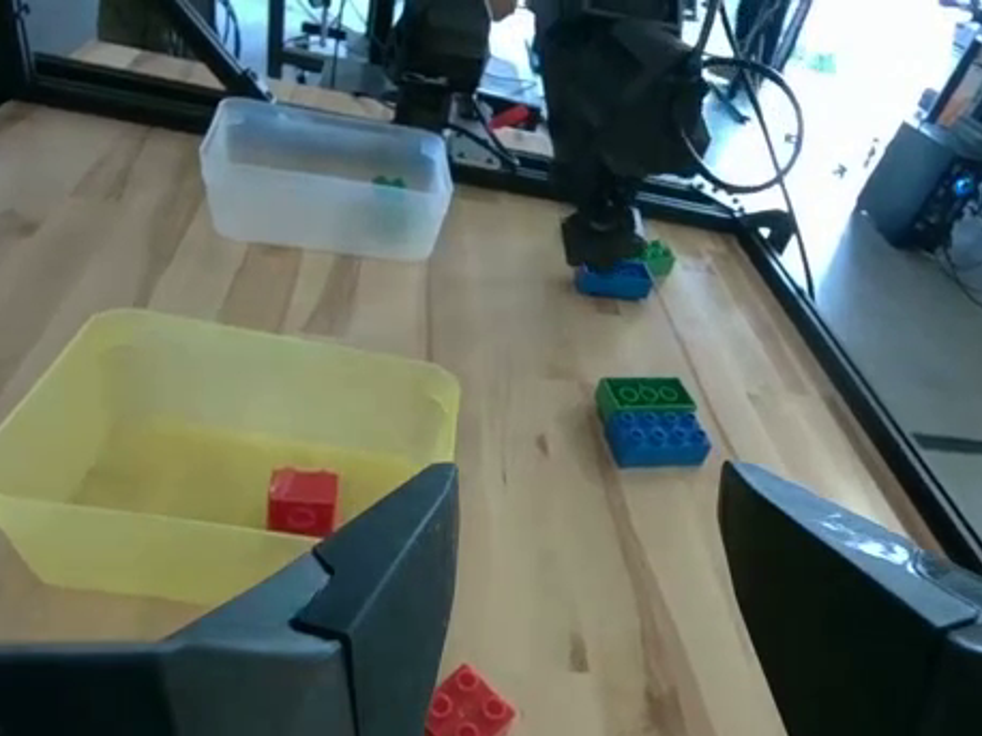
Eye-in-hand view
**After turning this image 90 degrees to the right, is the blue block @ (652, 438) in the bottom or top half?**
Bottom

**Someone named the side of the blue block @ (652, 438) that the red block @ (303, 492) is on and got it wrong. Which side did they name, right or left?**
Right

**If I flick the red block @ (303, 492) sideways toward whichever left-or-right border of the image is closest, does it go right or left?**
Left

